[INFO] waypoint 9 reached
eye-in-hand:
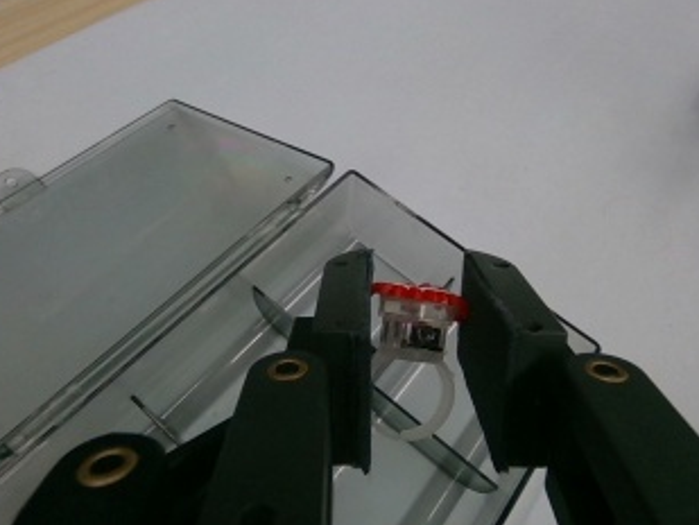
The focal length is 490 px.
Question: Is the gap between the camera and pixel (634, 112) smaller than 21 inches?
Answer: Yes.

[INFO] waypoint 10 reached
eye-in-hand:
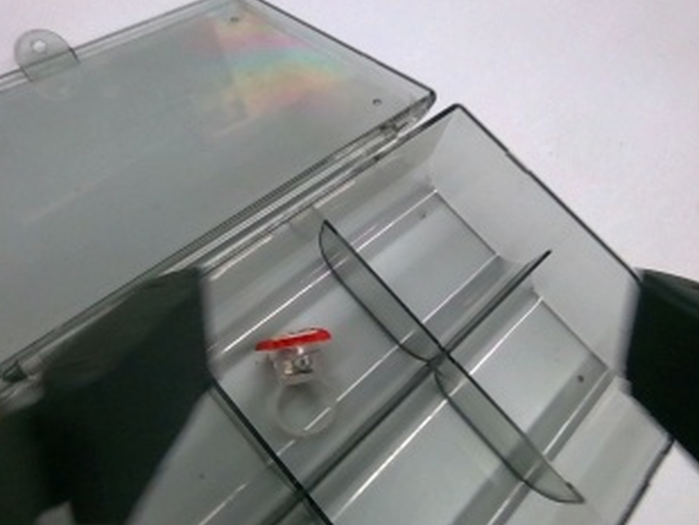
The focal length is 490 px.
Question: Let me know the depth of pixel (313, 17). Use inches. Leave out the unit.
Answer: 9.6

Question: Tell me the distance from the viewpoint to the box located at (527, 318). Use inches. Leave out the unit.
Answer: 7.6

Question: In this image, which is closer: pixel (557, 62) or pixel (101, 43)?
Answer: pixel (101, 43)

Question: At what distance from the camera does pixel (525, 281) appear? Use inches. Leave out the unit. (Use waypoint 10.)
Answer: 7.7

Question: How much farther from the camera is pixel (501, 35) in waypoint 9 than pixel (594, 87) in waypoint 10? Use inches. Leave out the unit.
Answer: 3.3

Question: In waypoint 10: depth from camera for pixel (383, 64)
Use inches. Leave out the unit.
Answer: 9.3

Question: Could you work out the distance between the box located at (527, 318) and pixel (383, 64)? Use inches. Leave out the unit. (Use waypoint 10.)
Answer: 5.4

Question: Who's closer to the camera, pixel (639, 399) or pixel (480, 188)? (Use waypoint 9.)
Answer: pixel (639, 399)

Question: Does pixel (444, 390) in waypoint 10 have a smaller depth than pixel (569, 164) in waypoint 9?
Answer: Yes.

